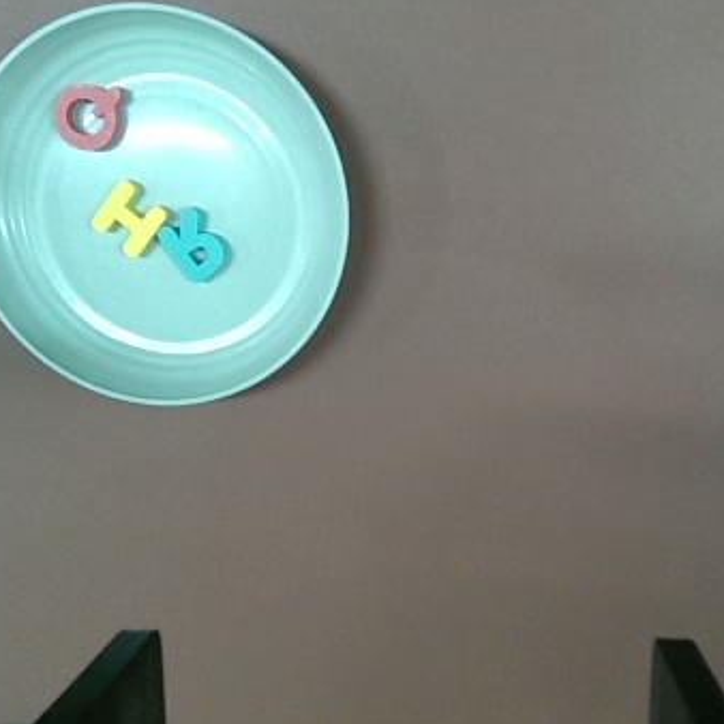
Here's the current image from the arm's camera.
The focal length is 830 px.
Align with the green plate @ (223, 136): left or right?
left
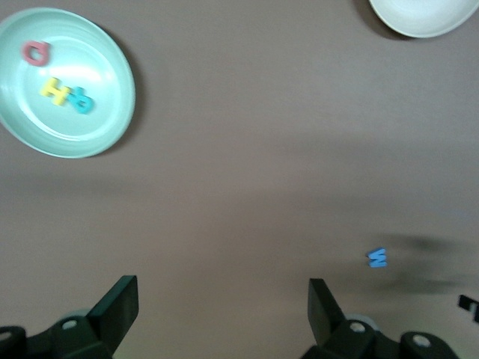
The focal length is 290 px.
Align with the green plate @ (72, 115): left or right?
left
